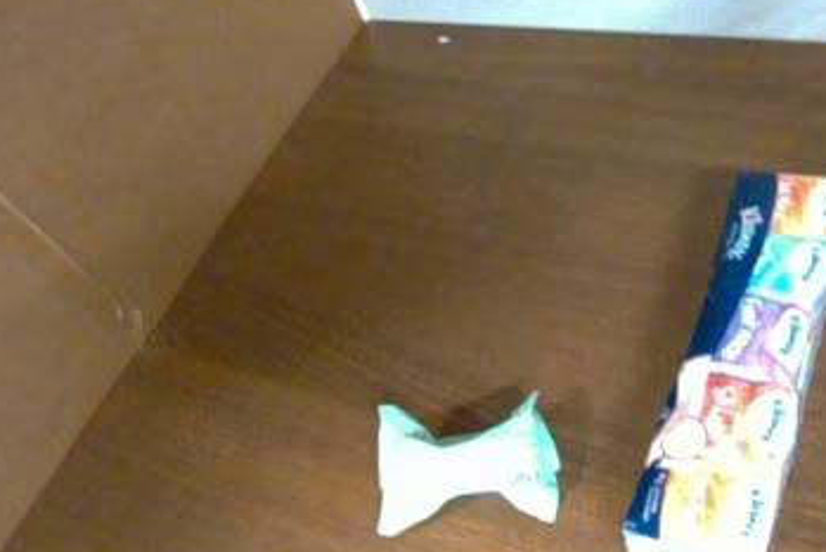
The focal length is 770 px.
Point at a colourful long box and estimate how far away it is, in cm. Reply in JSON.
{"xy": [699, 527], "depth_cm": 40.3}
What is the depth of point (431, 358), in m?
0.57
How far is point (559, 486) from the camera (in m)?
0.50
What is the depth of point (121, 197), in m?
0.61
